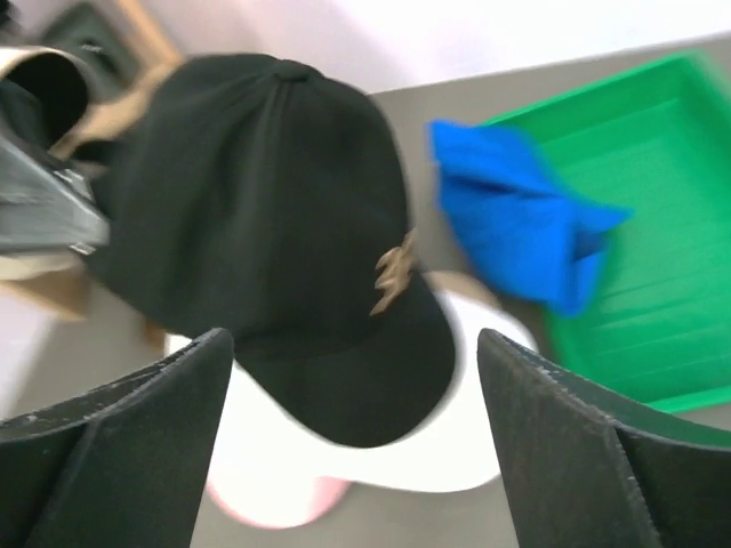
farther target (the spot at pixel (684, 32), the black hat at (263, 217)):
the spot at pixel (684, 32)
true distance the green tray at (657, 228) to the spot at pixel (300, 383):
421 mm
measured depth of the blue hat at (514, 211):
402 mm
